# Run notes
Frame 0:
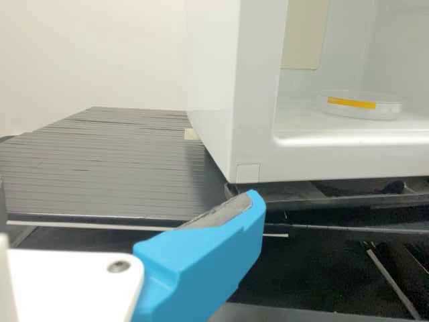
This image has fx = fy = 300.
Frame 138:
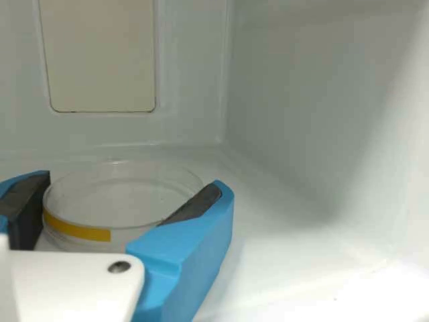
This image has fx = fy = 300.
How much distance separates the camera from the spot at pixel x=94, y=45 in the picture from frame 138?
29.3 centimeters.
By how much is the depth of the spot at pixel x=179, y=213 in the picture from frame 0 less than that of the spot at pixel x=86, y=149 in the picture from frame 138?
4.1 centimeters.
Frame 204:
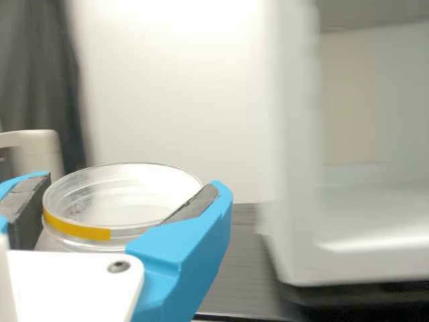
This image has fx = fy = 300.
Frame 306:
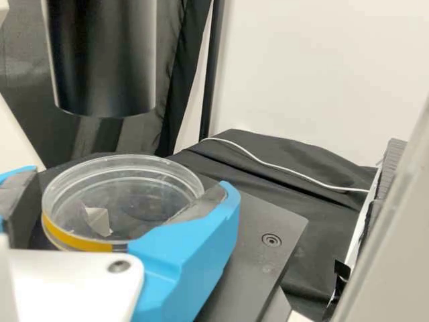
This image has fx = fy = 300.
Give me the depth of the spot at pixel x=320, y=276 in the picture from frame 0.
39.9 centimeters.
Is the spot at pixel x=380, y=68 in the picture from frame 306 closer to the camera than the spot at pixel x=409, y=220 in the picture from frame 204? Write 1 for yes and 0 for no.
0
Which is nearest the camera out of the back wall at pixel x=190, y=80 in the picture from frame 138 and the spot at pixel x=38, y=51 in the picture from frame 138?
The spot at pixel x=38, y=51 in the picture from frame 138.
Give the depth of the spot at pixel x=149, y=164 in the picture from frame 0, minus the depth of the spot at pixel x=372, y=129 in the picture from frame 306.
-45.1 centimeters.
